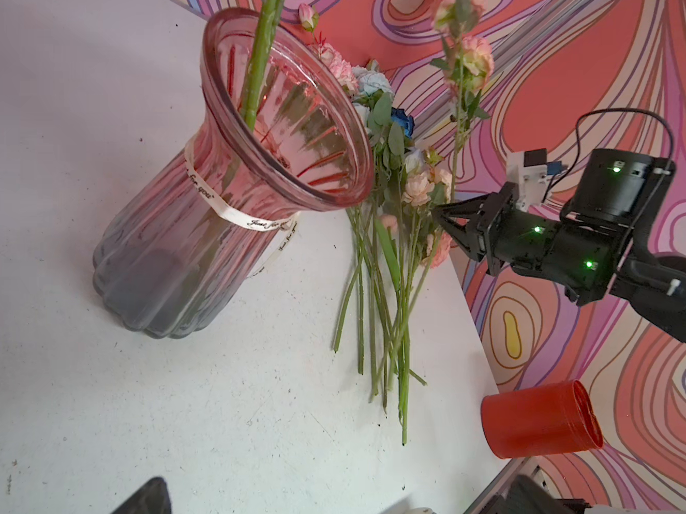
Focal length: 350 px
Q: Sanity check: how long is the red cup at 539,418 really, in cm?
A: 18.6
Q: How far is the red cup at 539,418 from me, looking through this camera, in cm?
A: 55.7
